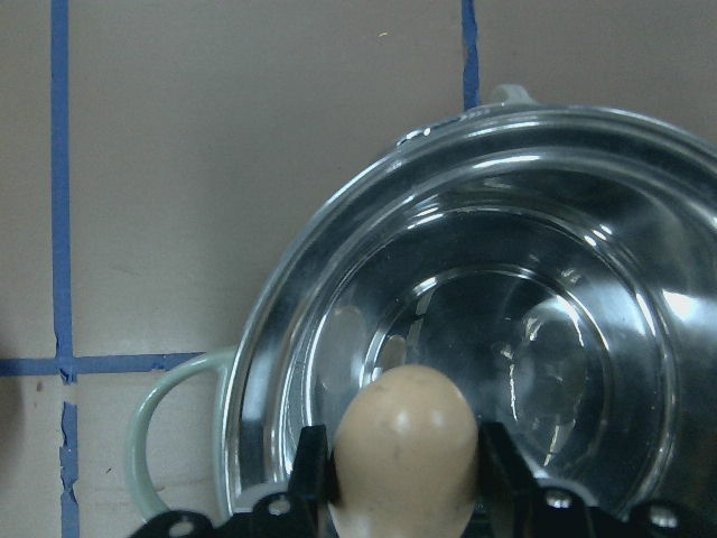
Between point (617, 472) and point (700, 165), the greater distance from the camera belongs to point (617, 472).
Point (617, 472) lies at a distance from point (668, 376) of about 0.053 m.
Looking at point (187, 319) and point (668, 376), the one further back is point (187, 319).
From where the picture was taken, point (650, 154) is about 0.180 m away.
